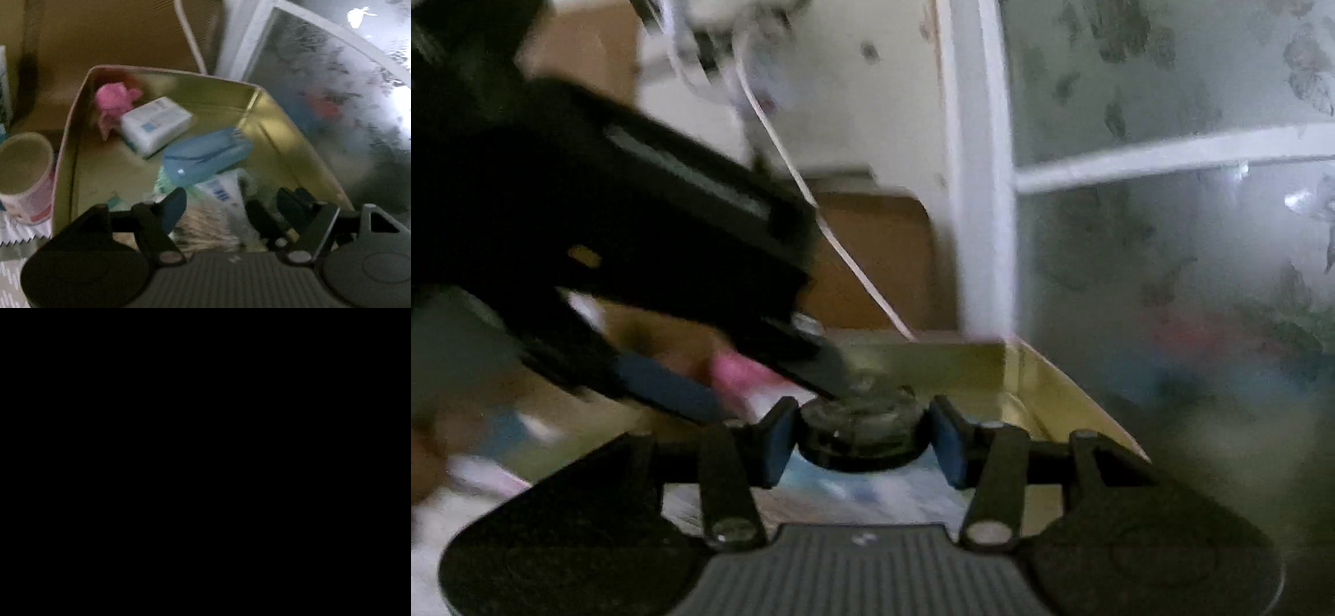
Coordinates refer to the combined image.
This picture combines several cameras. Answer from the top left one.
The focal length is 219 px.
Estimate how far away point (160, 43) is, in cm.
32.8
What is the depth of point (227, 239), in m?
0.177
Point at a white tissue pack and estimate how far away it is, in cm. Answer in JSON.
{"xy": [156, 122], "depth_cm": 26.7}
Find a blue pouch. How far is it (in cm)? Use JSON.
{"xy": [206, 156], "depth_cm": 25.7}
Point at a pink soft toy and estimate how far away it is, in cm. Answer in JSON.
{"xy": [115, 100], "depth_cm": 24.6}
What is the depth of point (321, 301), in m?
0.039
